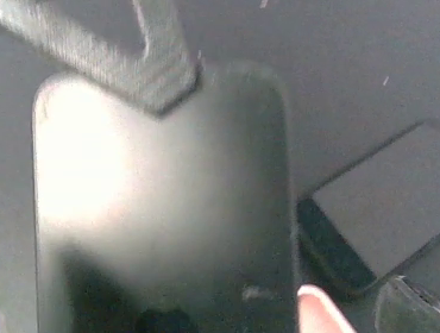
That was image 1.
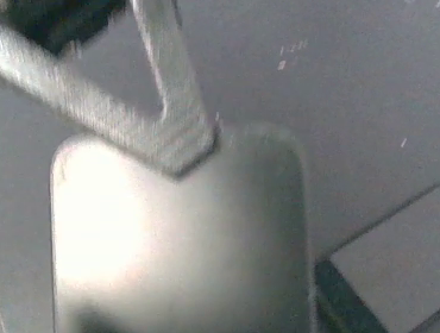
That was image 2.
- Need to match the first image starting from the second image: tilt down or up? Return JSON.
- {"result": "down"}
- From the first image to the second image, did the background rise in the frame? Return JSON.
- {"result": "no"}
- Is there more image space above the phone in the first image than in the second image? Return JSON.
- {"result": "no"}
